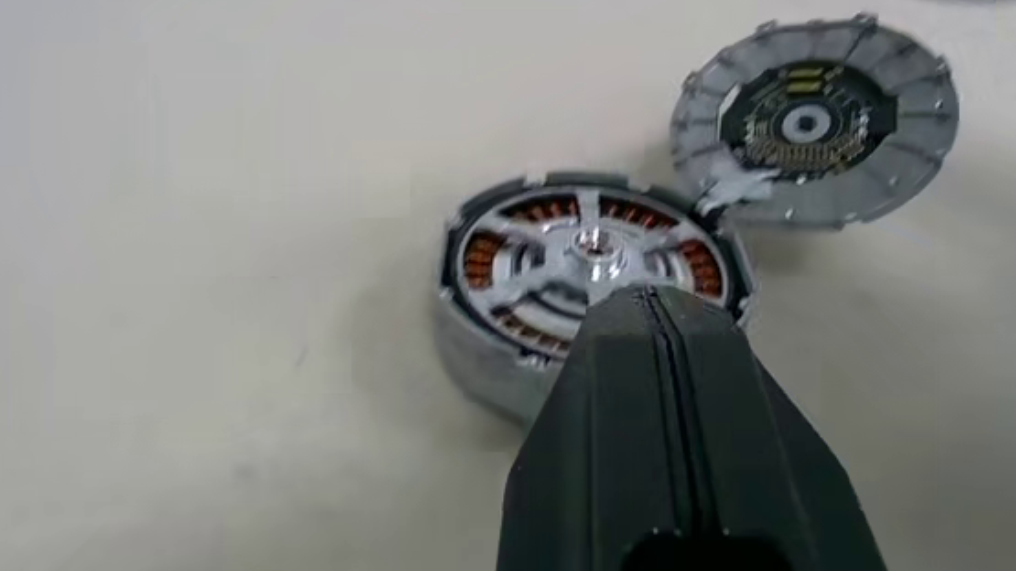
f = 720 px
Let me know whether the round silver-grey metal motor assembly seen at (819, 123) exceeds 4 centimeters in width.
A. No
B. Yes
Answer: B
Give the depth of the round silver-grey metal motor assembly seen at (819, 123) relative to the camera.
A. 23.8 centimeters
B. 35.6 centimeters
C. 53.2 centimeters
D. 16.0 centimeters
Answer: A
